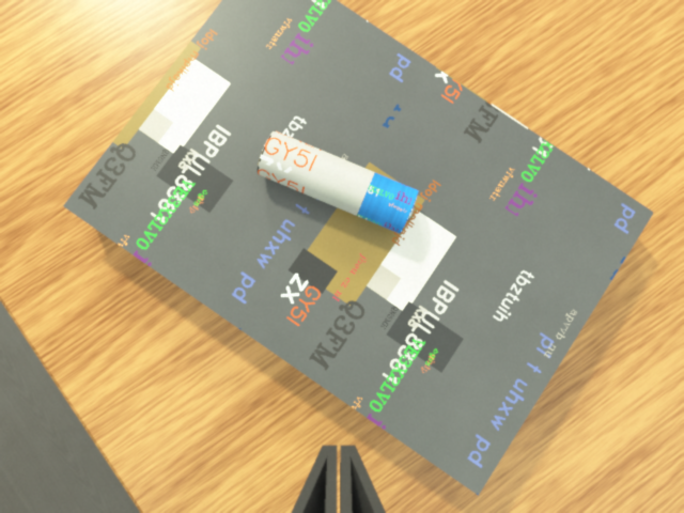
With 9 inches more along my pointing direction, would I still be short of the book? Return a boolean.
false
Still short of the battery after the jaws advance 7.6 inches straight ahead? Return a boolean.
false
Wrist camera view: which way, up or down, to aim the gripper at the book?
up
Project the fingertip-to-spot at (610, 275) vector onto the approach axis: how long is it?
roughly 5.2 inches
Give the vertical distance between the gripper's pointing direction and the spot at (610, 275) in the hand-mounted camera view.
up: 0.6 inches
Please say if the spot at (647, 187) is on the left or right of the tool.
right
